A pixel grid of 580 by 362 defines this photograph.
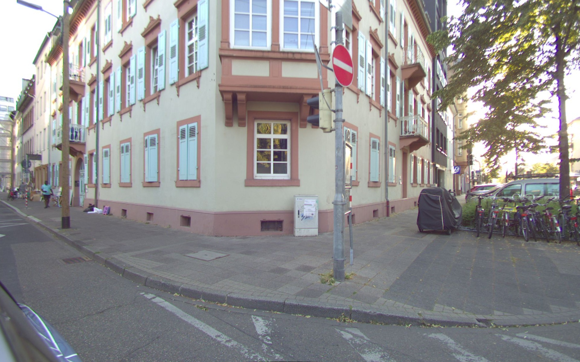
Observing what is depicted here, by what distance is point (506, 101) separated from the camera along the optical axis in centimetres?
1087

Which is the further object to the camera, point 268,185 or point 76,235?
point 76,235

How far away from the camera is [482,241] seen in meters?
7.32

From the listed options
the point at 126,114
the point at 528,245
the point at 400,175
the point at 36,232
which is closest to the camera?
the point at 528,245

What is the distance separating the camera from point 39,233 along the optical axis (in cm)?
971

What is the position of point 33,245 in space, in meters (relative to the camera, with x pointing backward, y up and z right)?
(-7.78, -1.64, -6.49)

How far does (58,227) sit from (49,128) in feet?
69.6

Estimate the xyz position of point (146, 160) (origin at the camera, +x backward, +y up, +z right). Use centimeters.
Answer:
(-1097, 69, -507)

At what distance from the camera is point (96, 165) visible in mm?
15291

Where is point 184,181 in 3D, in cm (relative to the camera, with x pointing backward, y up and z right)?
(-899, -5, -301)

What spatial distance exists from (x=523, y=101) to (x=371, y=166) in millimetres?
8394

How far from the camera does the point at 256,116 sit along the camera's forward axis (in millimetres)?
7996

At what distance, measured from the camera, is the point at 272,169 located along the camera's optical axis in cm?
822

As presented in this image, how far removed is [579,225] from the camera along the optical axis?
685cm

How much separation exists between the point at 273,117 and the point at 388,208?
688 cm

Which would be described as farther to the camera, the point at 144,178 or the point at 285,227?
the point at 144,178

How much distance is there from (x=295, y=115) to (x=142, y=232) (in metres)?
5.53

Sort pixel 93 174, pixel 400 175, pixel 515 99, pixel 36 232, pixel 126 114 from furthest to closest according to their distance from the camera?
pixel 93 174 → pixel 400 175 → pixel 126 114 → pixel 515 99 → pixel 36 232

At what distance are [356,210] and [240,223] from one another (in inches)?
158

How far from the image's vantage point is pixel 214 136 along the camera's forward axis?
7938 mm

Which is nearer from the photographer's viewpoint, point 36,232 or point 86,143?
point 36,232

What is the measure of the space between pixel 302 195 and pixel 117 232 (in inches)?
227

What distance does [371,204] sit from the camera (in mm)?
11141
